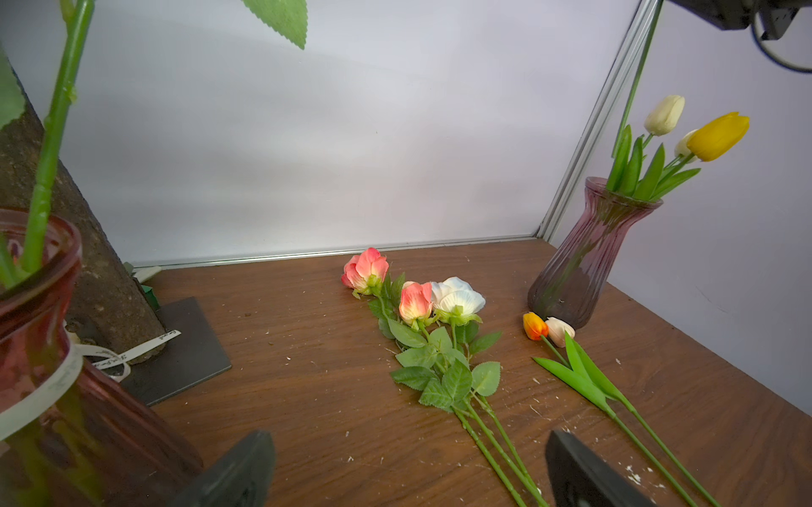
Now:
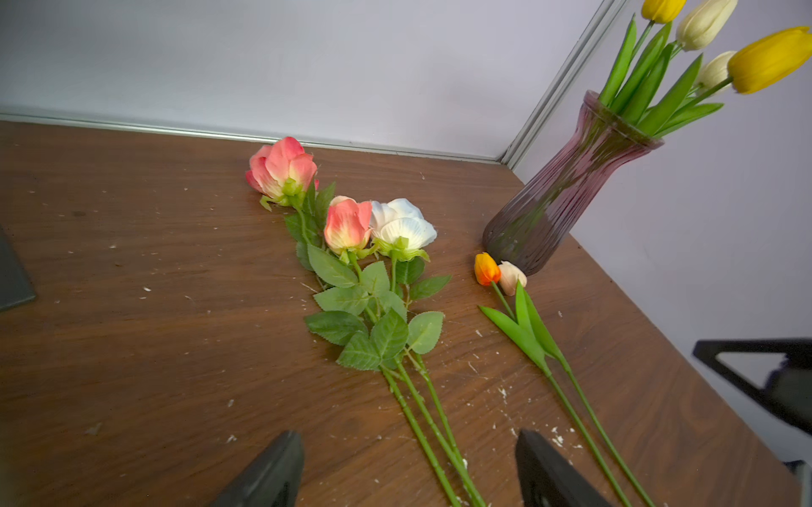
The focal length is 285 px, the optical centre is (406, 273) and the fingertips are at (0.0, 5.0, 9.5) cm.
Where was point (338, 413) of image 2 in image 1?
[423, 444]
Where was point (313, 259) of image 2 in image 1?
[392, 328]
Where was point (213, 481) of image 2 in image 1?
[341, 488]
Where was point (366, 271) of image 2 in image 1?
[432, 334]
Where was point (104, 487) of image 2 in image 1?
[277, 486]
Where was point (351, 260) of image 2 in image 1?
[420, 327]
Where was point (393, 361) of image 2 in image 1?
[463, 402]
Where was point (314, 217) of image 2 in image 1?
[390, 299]
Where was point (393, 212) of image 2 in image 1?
[448, 288]
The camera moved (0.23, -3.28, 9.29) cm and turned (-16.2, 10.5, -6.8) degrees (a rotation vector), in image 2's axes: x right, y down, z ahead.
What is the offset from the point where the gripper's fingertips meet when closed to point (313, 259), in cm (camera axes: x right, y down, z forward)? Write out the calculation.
In image 1: (392, 328)
Lens distortion: small
Without the rotation = (392, 328) rotated by (16.2, -10.5, 6.8) degrees = (337, 242)
Shift in x = 337 - 313 = 24 px
Pixels from centre = 337 - 406 = -69 px
Depth = (focal length * move right - pixels from centre * move ahead) / shift = (285 * 0.23 - (-69) * 9.29) / 24 = (65.55 - (-641.01)) / 24 = 706.56 / 24 = 29.4 cm
Right of the camera = (x - centre x) * depth / focal length = (313 - 406) * 29.4 / 285 = -9.6 cm
Down from the camera = (y - centre y) * depth / focal length = (259 - 273) * 29.4 / 285 = -1.4 cm
Offset = (right, down, depth) - fingertips = (-9.6, -1.4, 29.4) - (0.0, 5.0, 9.5) = (-9.6, -6.4, 19.9) cm
Is that point where the fingertips would close? no
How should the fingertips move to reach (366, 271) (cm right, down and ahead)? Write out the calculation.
In image 1: (432, 334)
Lens distortion: small, but non-square pixels can throw off triangulation
Depth by eye: about 31.5 cm
Right of the camera = (x - centre x) * depth / focal length = (366 - 406) * 31.5 / 285 = -4.4 cm
Down from the camera = (y - centre y) * depth / focal length = (271 - 273) * 31.5 / 285 = -0.2 cm
Offset = (right, down, depth) - fingertips = (-4.4, -0.2, 31.5) - (0.0, 5.0, 9.5) = (-4.4, -5.2, 22.0) cm
Is that point where the fingertips would close? no
